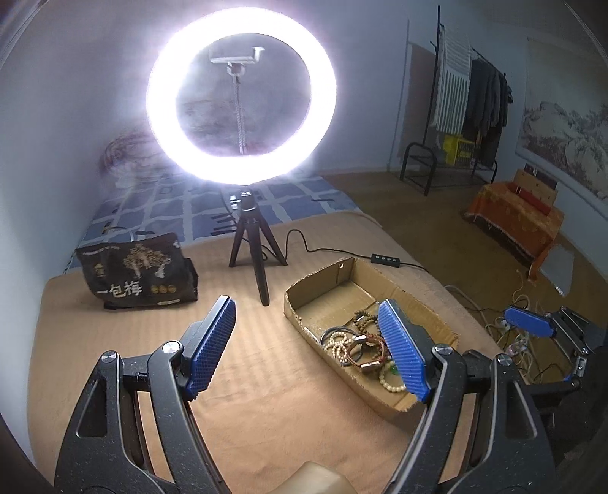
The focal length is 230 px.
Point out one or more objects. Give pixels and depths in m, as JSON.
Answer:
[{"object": "black tripod", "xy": [257, 249], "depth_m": 0.398}, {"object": "black printed bag", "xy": [134, 272], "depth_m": 0.341}]

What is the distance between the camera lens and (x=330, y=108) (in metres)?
0.292

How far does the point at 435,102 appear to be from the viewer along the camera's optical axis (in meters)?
1.414

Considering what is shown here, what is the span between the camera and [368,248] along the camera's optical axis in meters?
0.575

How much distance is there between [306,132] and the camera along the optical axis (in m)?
0.310

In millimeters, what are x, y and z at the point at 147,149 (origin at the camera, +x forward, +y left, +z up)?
(816, 705, 405)

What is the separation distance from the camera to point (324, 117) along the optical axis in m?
0.299

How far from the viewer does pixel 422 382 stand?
0.060 m

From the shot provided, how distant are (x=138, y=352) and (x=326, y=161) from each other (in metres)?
1.807

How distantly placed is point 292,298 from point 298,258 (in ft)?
0.514

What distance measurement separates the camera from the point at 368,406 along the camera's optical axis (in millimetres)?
267

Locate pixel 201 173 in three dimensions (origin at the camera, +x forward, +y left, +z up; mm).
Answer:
(310, 152, 98)

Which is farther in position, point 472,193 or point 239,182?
point 472,193

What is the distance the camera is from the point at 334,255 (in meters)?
0.546

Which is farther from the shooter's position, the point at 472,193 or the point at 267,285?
the point at 472,193

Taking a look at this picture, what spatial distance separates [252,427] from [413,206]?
1.633 meters

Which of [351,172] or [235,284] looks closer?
[235,284]

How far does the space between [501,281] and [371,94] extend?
1.651m
